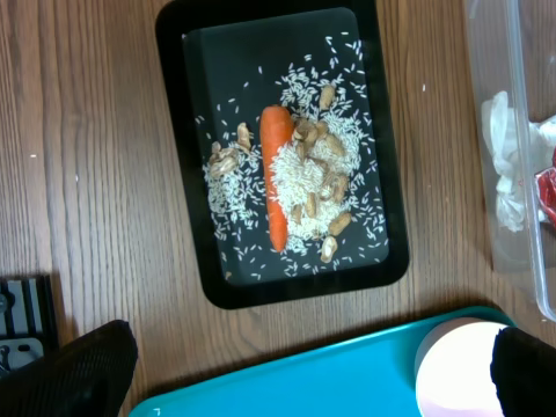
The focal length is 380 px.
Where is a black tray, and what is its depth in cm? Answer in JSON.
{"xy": [212, 58], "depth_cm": 35.0}
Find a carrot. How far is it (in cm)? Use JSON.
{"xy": [276, 123], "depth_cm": 33.0}
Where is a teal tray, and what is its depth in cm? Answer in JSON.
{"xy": [349, 378], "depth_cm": 38.0}
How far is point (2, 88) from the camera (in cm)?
35.1
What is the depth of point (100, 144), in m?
0.358
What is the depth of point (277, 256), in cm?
36.9
